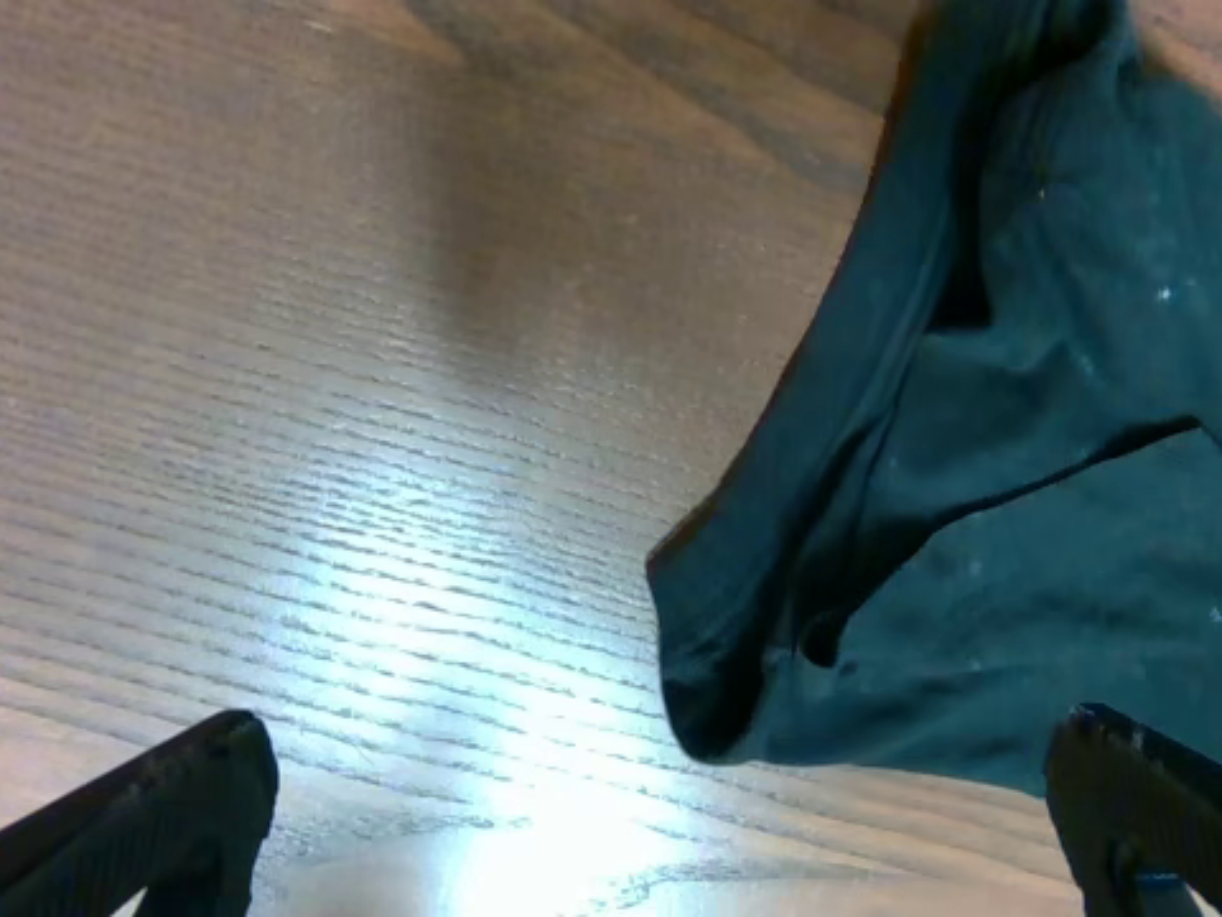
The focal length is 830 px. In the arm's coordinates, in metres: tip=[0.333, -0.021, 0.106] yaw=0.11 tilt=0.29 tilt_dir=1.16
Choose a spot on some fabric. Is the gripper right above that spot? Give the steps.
Fabric: pixel (1095, 487)
Spot straight below the gripper: (591, 501)
Error right in the image ≈ 0.138 m
Error up in the image ≈ 0.001 m
Image right, in the arm's axes = (cos(yaw), sin(yaw)) = (cos(0.11), sin(0.11)) = (0.994, 0.110)
Image up, in the arm's axes = (-sin(yaw), cos(yaw)) = (-0.110, 0.994)
Move = error right × image right + error up × image up = 0.138 × (0.994, 0.110) + 0.001 × (-0.110, 0.994) = (0.137, 0.016) m
Target = tip + move = (0.333, -0.021) + (0.137, 0.016) = (0.470, -0.005) m
Distance to move = √(0.137² + 0.016²) = 0.138 m
Lined up (within 0.02 m)? 0.138 ≥ 0.02, so no
